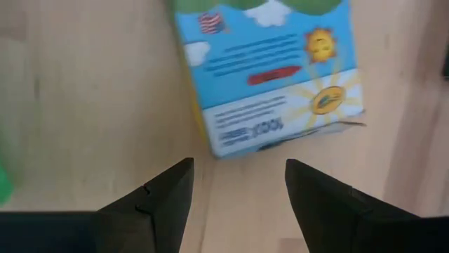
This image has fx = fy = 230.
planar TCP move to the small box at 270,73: Right 0.9 cm, then up 4.4 cm.
